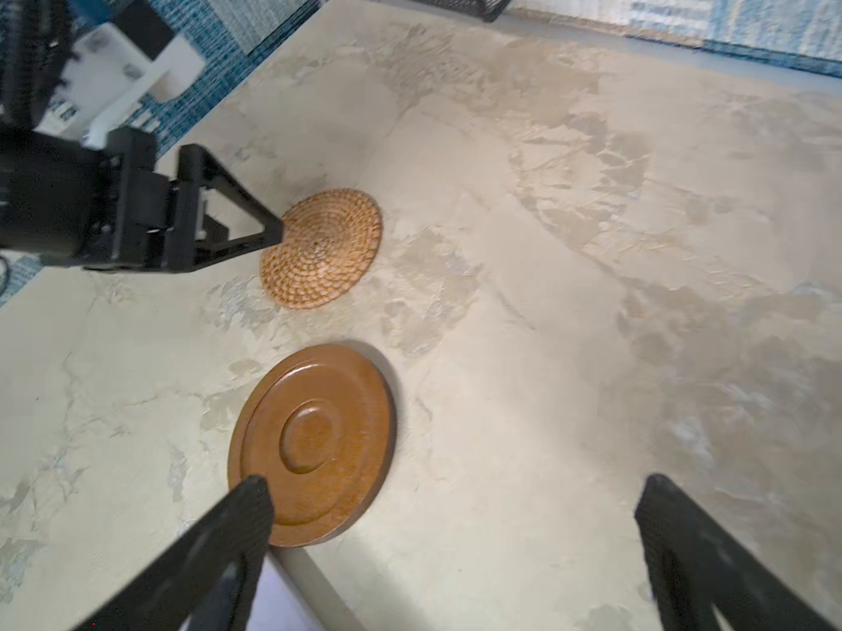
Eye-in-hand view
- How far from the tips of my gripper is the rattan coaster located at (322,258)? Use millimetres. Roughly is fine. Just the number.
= 260
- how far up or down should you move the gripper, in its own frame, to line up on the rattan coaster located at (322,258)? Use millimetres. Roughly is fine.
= down by 52
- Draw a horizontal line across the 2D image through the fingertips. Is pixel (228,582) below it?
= yes
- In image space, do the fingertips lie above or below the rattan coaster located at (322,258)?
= below
